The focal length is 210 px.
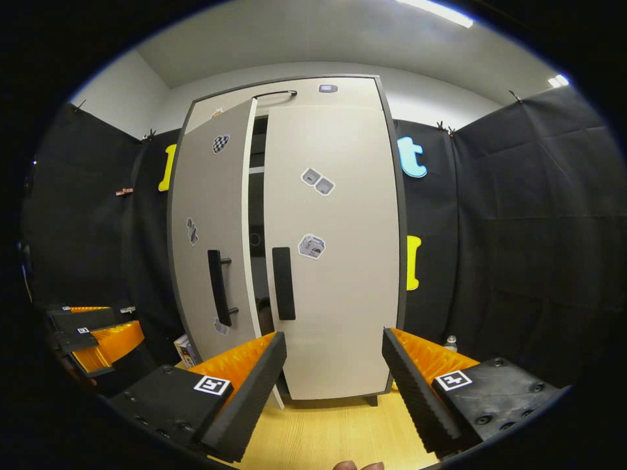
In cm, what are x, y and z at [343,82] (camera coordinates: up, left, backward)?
(45.1, -6.7, -40.4)

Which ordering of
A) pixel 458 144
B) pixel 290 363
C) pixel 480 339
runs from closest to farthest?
1. pixel 290 363
2. pixel 480 339
3. pixel 458 144

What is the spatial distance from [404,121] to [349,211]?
1178 millimetres

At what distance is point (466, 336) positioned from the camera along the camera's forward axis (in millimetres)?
887

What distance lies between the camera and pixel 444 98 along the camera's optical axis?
1.094 m

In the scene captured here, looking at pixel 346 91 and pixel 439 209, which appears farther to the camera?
pixel 439 209

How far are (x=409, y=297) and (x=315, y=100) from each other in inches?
44.80

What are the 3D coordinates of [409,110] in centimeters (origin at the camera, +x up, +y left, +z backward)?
(98.4, -64.1, -109.3)

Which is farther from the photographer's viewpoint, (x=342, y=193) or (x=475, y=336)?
(x=475, y=336)

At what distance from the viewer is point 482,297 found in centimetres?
83.9

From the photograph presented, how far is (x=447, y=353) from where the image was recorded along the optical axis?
80 millimetres

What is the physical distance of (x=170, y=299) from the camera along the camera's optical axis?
0.892 m

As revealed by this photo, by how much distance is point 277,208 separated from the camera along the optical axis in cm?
38.6

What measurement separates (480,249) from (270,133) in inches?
46.84

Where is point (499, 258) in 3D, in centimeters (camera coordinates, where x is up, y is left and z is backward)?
(-13.1, -94.1, -74.4)

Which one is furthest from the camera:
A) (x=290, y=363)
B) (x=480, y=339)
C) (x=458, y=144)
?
(x=458, y=144)

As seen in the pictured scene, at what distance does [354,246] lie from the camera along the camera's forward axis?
38.8 cm

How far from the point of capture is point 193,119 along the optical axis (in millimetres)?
402

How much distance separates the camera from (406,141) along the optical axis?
3.475 feet

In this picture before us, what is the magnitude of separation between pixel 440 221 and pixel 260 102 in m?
1.137

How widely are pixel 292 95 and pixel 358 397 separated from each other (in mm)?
903

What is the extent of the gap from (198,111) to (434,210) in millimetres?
1241
